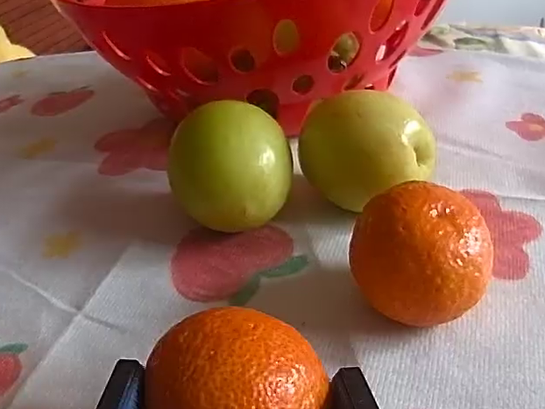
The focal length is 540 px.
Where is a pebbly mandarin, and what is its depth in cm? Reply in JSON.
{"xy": [237, 398], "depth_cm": 10.0}
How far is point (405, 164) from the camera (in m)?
0.191
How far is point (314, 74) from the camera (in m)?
0.228
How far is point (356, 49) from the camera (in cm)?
21.9
